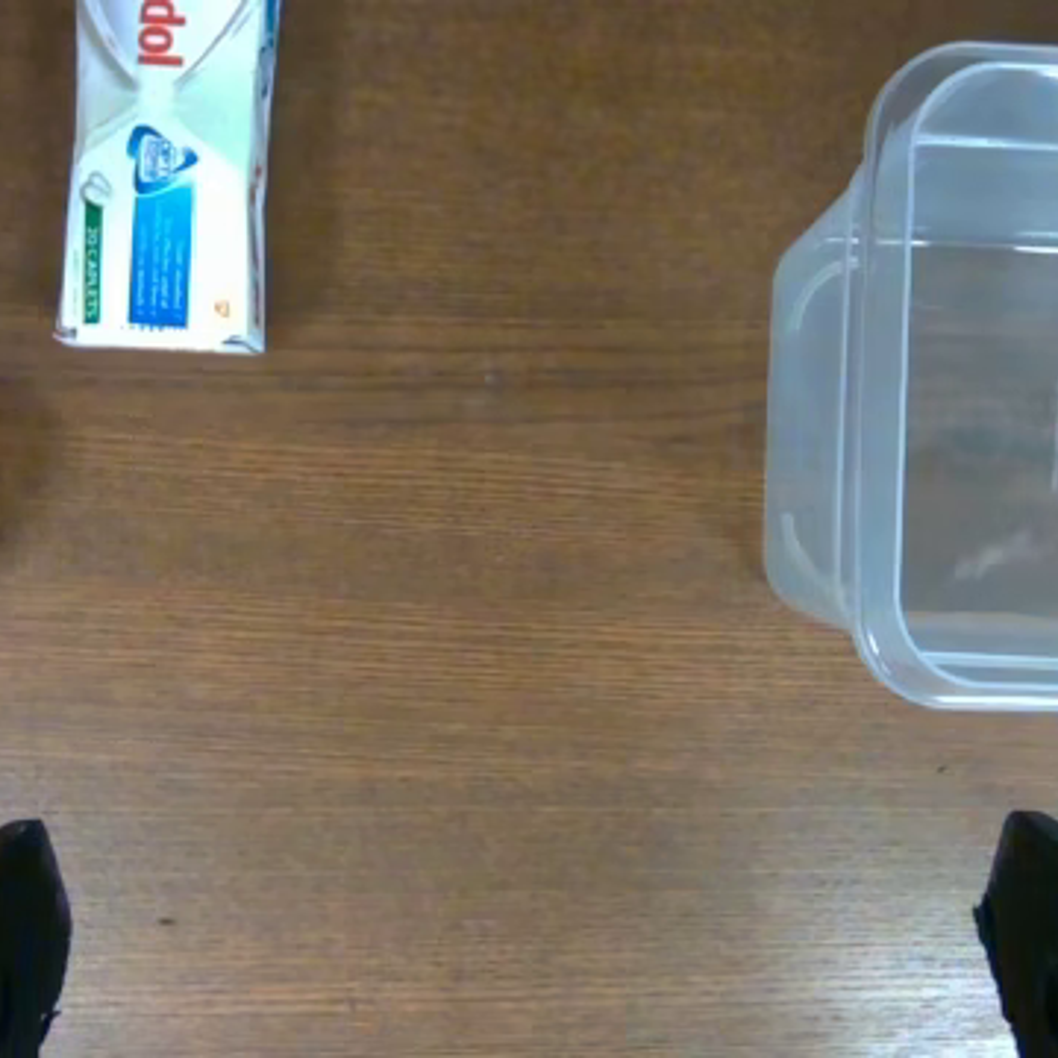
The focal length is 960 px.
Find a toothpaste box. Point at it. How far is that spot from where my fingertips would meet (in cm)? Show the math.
Where the fingertips would meet: at (527, 870), depth ≈ 9.5 cm
Toothpaste box: at (163, 274), depth ≈ 24.1 cm
Forward = object depth - fingertip depth = 24.1 - 9.5 = 14.6 cm
Right of the fingertips ≈ -9.4 cm
Down from the fingertips ≈ -9.9 cm
Distance = √(forward² + right² + down²) = √(14.6² + (-9.4)² + (-9.9)²) = 20.0 cm
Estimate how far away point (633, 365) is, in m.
0.285
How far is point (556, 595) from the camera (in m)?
0.283
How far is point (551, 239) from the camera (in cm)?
28.3
